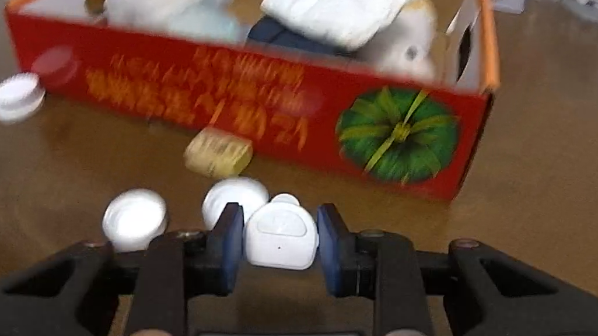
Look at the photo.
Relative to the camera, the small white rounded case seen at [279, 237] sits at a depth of 11.9 centimeters.
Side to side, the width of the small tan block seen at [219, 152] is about 3.5 centimeters.
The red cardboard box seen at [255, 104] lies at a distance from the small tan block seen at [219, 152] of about 3.4 centimeters.
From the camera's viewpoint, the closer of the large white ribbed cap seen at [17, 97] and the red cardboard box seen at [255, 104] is the red cardboard box.
